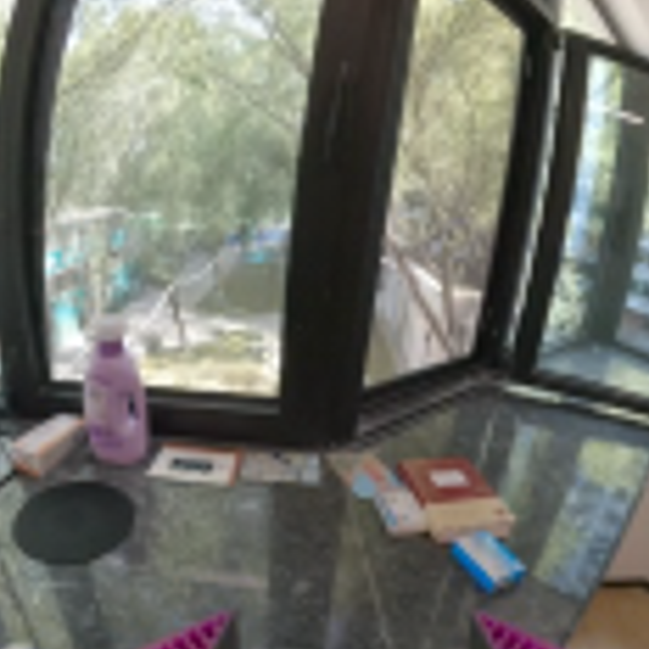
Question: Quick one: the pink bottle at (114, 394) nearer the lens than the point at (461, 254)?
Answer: yes

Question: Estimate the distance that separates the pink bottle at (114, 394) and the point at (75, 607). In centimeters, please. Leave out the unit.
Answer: 38.6

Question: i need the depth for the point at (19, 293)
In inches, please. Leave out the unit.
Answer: 33.5

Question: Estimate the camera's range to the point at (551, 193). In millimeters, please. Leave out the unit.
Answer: 1292

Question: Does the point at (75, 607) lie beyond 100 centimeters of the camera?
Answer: no

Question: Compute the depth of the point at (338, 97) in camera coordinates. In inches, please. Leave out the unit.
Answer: 28.7

